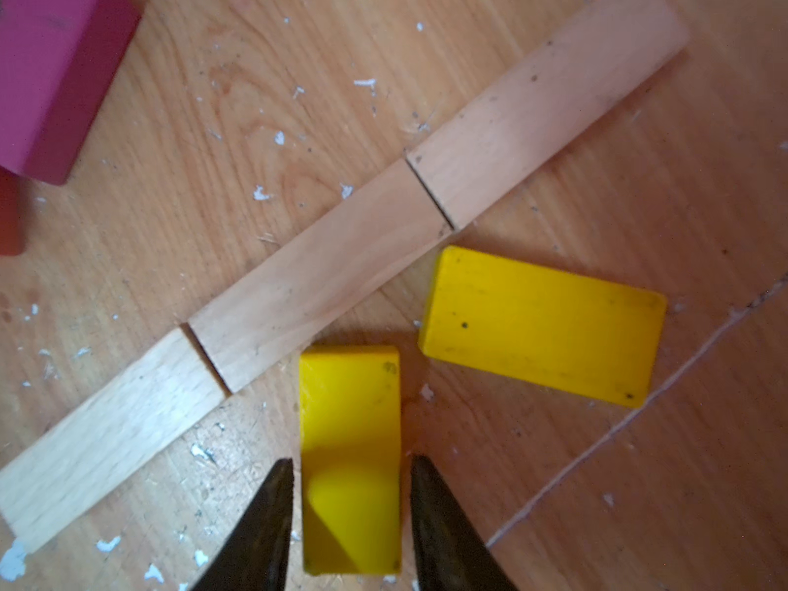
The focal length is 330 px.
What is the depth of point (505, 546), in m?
0.104
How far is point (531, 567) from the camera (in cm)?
10.3
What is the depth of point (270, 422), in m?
0.108
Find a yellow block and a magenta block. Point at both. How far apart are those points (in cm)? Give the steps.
Yellow block: at (565, 331), depth ≈ 8.8 cm
Magenta block: at (49, 48), depth ≈ 9.9 cm
Gap across the image ≈ 16.7 cm
Depth gap = 9.9 − 8.8 = 1.1 cm
Distance = √(gap across the image² + depth gap²) = √(16.7² + 1.1²) = 16.7 cm
